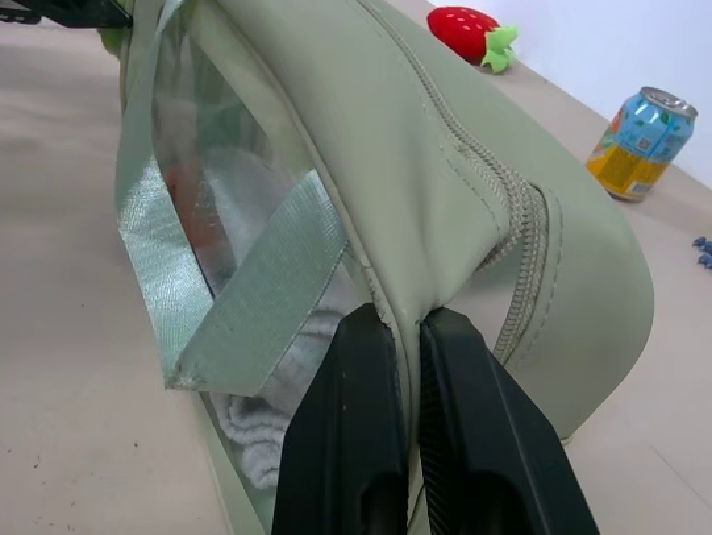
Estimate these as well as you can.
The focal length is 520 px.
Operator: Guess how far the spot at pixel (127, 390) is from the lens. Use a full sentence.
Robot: From the viewpoint of this photo, the spot at pixel (127, 390) is 8.5 inches away.
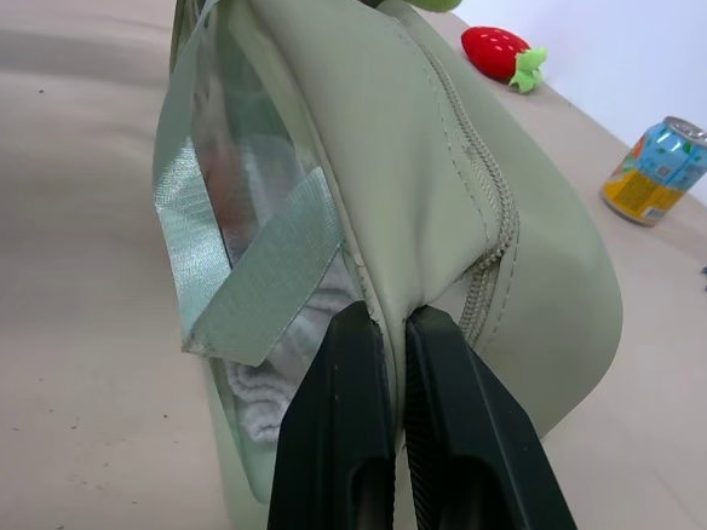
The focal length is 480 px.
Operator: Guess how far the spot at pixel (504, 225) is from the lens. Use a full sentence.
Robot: From the viewpoint of this photo, the spot at pixel (504, 225) is 4.3 inches away.
